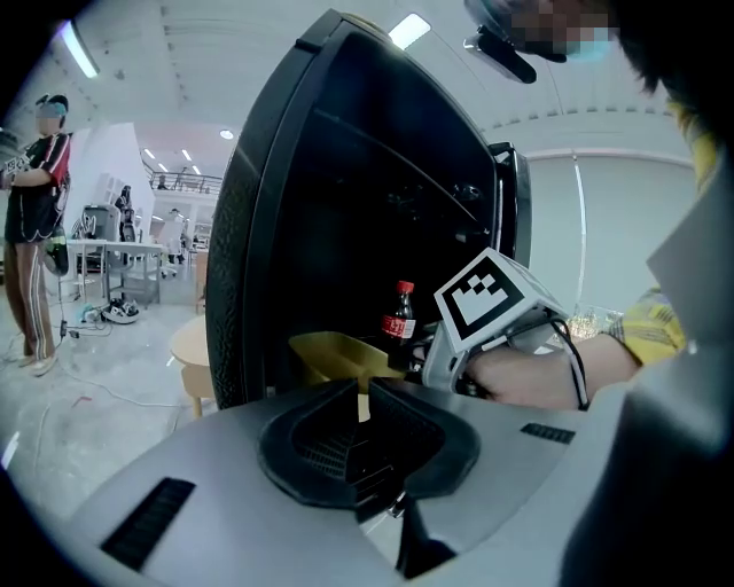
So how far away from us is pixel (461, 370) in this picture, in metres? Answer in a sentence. The range from the camera to pixel (461, 370) is 0.108 m.
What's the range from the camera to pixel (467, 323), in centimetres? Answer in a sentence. The distance between the lens and pixel (467, 323) is 10.9 cm.
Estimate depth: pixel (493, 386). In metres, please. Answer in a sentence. The z-distance from the camera to pixel (493, 386) is 0.106 m.
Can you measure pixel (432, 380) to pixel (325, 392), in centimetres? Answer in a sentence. In the real scene, pixel (432, 380) and pixel (325, 392) are separated by 8.1 cm, point to point.
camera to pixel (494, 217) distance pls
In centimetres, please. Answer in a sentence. Relative to the camera, pixel (494, 217) sits at a depth of 22.4 cm.
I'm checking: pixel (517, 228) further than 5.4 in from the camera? Yes.
